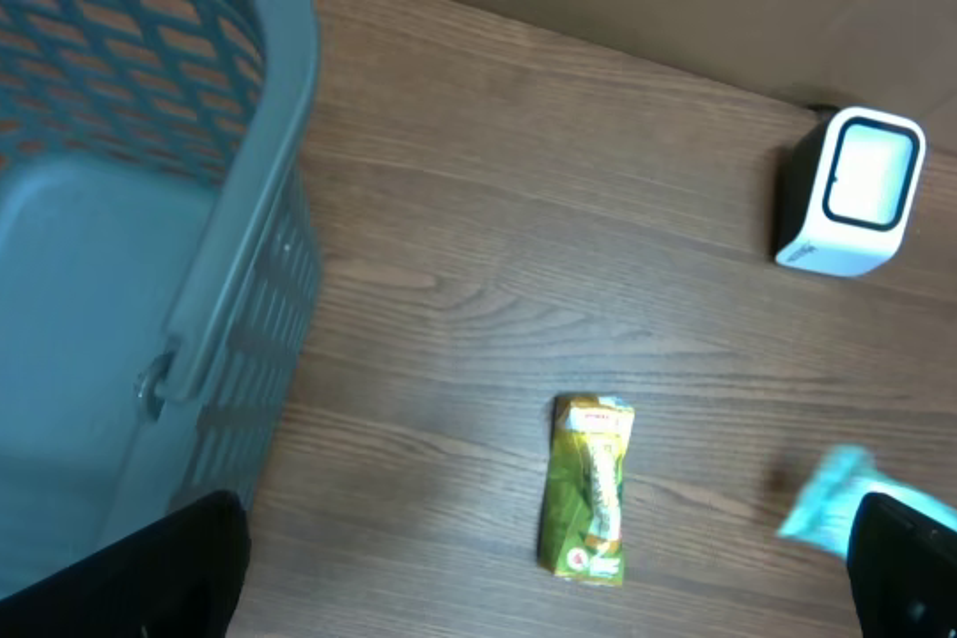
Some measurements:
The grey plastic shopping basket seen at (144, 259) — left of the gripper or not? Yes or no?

Yes.

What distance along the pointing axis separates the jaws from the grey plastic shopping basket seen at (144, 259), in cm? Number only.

32.8

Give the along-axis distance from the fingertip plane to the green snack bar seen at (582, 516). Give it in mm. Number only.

244

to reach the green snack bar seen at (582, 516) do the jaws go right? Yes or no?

Yes.

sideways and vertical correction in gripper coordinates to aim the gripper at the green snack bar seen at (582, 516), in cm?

right by 3.2; down by 24.2

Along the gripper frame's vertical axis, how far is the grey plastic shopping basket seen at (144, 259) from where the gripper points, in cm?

down by 7.4

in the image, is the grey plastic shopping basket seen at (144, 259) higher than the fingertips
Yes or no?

Yes.

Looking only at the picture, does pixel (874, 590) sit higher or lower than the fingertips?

Lower.

